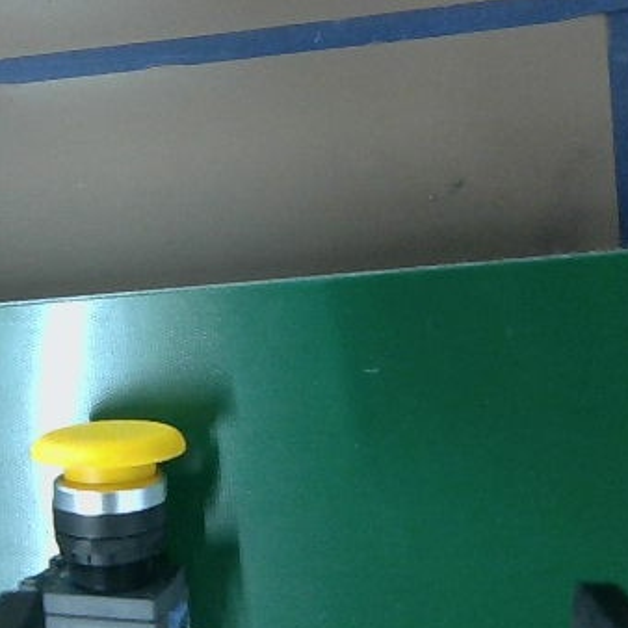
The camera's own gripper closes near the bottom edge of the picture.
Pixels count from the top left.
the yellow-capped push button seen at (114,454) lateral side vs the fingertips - left
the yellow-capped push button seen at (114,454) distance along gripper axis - 6.4 centimetres
